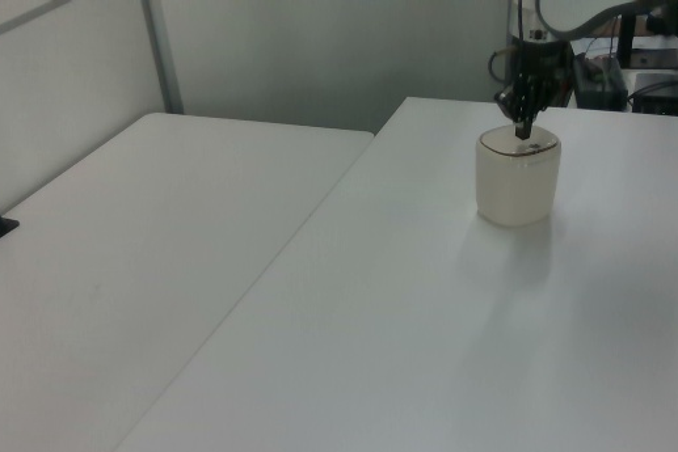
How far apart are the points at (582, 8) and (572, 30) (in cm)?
3.3
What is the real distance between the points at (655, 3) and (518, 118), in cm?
33.1
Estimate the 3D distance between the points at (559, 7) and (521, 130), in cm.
30.3
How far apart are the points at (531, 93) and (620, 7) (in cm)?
26.8
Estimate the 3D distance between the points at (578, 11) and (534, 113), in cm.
28.8
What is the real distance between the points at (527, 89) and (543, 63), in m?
0.05
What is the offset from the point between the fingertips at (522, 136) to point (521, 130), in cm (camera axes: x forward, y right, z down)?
-2.2, -0.7, -0.6
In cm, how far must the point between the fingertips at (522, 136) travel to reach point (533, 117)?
4.3
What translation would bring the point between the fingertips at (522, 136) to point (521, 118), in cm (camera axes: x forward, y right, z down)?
-4.0, -1.0, -2.1
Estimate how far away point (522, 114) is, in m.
1.28
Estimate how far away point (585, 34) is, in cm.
103.3
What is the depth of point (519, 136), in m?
1.31
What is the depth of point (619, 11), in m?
0.99
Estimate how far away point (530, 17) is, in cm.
114.5
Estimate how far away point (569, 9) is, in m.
1.01
